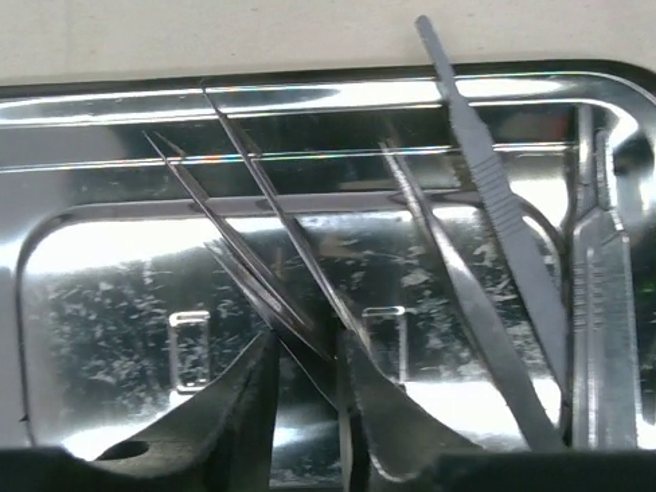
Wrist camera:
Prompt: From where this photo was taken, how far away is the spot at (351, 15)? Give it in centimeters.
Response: 15.4

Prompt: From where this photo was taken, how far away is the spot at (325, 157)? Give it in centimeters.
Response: 15.6

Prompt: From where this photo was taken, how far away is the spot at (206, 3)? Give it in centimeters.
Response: 15.7

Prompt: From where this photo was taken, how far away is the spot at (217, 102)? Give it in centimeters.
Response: 15.5

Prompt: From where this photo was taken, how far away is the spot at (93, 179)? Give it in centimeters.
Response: 16.0

